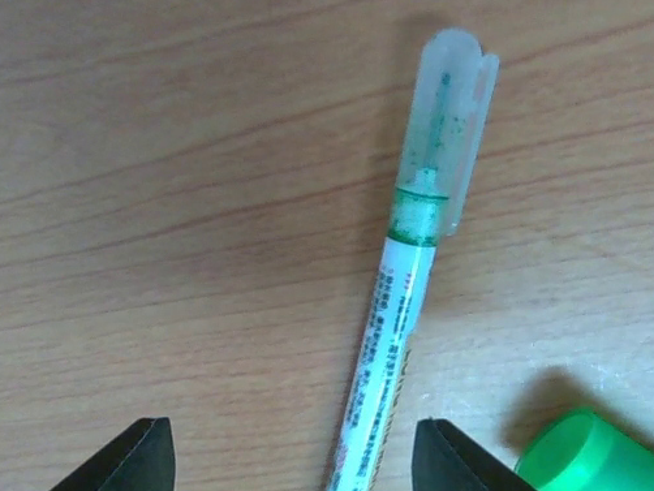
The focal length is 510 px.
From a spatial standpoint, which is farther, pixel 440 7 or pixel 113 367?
pixel 113 367

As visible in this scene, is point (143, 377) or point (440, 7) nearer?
point (440, 7)

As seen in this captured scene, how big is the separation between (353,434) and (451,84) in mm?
84

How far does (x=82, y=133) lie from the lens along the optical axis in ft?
0.419

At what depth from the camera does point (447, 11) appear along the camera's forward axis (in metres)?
0.112

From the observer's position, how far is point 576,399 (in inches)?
4.98

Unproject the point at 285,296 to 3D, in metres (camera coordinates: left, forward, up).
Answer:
(0.011, 0.130, -0.013)

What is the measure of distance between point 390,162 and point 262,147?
31 mm

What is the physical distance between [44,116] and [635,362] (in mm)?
158

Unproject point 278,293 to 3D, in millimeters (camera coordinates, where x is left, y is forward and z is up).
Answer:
(13, 130, -12)

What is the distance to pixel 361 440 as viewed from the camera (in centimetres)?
12.5

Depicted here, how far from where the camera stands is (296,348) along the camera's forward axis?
5.23 inches

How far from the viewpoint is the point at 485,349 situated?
4.99 inches

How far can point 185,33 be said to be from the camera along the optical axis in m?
0.120

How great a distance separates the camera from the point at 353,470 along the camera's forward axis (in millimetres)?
127

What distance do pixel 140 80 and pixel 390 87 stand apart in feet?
0.198

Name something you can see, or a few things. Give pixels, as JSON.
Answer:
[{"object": "clear green cap", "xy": [437, 126]}]
